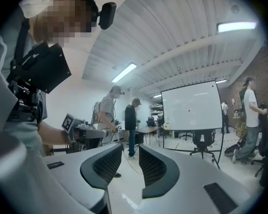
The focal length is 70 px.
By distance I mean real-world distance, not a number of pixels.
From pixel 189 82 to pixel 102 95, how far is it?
16.832ft

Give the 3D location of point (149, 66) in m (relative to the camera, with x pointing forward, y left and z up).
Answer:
(2.226, -0.557, 1.410)

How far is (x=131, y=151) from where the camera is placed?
1835mm

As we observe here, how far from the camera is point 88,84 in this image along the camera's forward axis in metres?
2.689

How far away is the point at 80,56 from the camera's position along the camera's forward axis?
5.082ft

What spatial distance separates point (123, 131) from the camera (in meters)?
3.481

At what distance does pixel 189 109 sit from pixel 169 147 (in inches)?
71.54

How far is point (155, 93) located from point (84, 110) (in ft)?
15.767

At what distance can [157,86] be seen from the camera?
4.252 m

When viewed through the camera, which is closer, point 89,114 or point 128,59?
point 128,59

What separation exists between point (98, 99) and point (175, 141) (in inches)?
157.50

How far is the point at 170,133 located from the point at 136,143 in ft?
7.598

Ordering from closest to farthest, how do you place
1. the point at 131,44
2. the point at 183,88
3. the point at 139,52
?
the point at 183,88
the point at 131,44
the point at 139,52

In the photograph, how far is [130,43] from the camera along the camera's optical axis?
1477 mm

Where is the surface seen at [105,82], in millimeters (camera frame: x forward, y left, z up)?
(3346, 1471, 1324)

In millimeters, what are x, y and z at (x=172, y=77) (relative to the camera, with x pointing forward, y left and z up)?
(3157, -1988, 1507)

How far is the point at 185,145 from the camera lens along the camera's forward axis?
212.9cm

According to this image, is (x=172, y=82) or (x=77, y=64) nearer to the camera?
(x=77, y=64)

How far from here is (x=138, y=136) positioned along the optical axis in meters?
2.822

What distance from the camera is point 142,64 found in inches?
92.78

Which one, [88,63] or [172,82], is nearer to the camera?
[88,63]

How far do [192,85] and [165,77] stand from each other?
2.383m

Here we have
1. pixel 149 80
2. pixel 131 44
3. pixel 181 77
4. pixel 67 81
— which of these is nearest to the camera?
pixel 131 44
